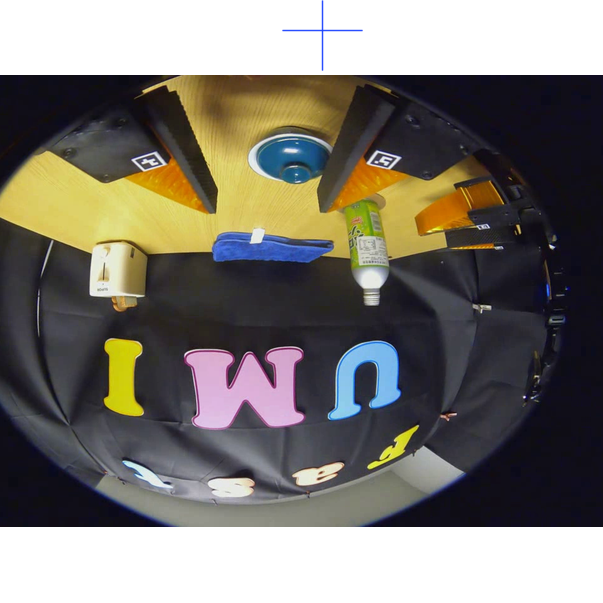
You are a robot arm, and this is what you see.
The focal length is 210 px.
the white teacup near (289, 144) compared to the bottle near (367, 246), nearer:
white teacup
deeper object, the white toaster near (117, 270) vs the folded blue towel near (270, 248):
folded blue towel
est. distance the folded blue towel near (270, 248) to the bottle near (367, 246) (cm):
34.3
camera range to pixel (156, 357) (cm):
48.9
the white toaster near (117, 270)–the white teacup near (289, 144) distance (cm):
52.1
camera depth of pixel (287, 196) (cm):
29.7
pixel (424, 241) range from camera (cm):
54.0
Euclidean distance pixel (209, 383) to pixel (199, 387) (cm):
3.7
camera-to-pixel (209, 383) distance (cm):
52.9
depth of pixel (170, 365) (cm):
50.1
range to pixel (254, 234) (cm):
47.9
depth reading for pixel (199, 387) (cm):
51.4
